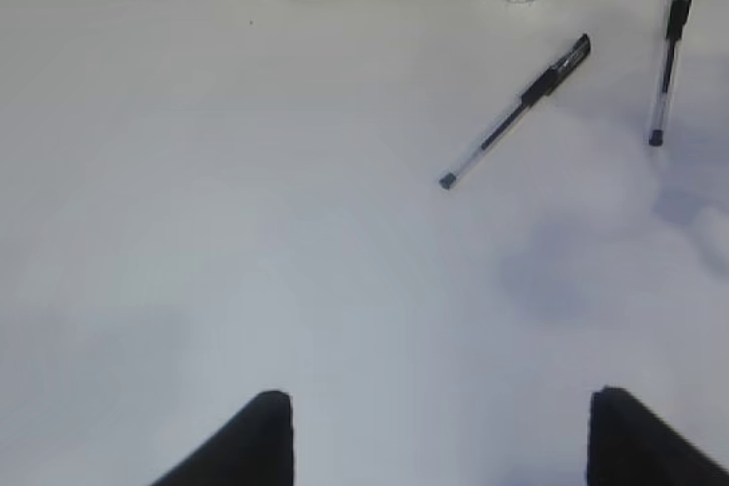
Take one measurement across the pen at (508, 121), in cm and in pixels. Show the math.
Real size ≈ 14.8 cm
Edge pixels: (443, 187), (589, 41)
Size in pixels = √((589 − 443)² + (187 − 41)²) = 206 px
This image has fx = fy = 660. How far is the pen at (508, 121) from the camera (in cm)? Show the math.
Distance = focal length × real size ÷ size in pixels = 660 × 14.8 ÷ 206 = 47.4 cm
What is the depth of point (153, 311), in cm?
40.2
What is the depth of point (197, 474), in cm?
8.9
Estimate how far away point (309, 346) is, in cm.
40.1
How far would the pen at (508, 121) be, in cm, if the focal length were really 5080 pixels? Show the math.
Distance = focal length × real size ÷ size in pixels = 5080 × 14.8 ÷ 206 = 365.0 cm
